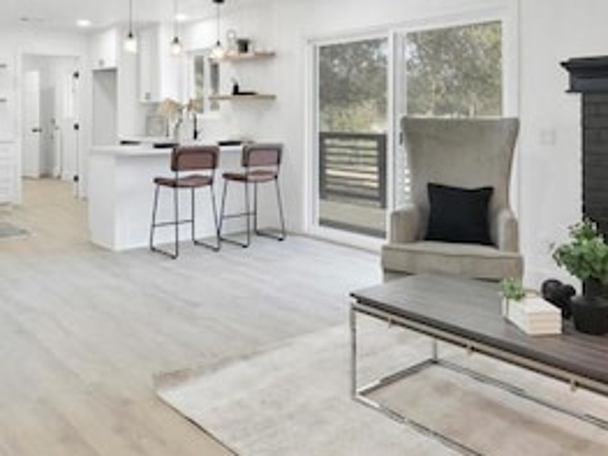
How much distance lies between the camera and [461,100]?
470 cm

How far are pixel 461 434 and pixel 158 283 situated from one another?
2670 millimetres

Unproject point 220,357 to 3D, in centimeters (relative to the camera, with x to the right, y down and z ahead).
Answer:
(-41, 60, 322)

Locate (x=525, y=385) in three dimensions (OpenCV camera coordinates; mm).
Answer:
(981, 662, 2890)

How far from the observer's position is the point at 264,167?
603 centimetres

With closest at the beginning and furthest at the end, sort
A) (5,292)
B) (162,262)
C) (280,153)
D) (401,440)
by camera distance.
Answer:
(401,440), (5,292), (162,262), (280,153)

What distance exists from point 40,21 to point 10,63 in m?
0.80

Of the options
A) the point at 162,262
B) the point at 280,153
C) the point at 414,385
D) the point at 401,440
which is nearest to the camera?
the point at 401,440

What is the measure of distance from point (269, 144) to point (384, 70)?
4.64 ft

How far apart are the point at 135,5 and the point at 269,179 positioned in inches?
97.1

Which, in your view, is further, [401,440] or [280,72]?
[280,72]

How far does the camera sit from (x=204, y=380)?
2955 millimetres

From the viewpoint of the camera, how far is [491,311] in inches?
96.9

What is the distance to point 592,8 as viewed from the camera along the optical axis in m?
3.71

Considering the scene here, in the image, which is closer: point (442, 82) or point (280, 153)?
point (442, 82)

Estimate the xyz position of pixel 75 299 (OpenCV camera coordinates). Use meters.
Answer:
(-1.49, 0.42, 4.21)

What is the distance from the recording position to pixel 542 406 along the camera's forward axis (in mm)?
2692

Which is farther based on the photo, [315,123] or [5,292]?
[315,123]

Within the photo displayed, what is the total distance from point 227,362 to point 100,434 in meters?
0.74

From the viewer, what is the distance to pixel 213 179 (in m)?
5.77

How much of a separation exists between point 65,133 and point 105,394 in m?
8.53

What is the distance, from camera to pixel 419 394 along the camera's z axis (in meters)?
2.82

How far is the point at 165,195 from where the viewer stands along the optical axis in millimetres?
5899
